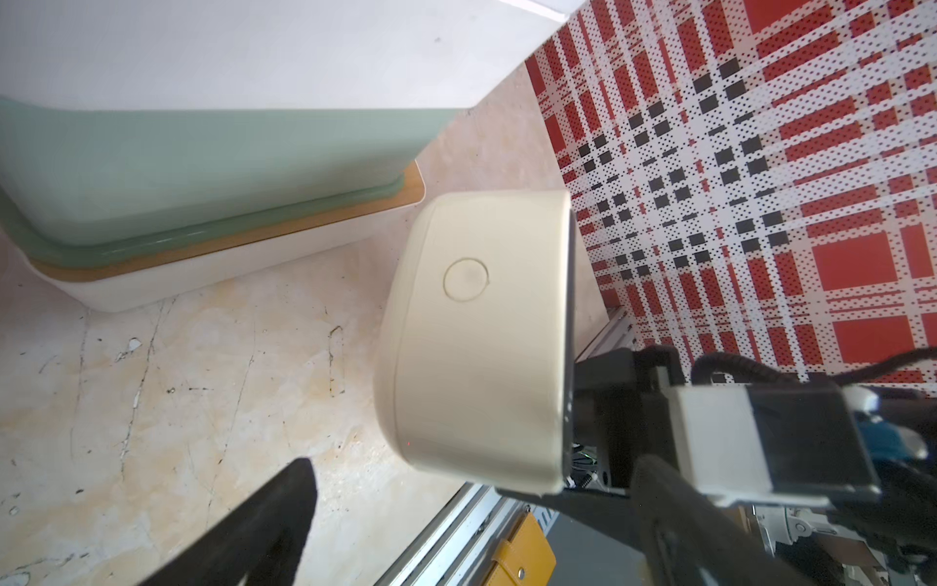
### tool tip to the pale-green box at (203, 168), distance please
Round it.
About 14 centimetres

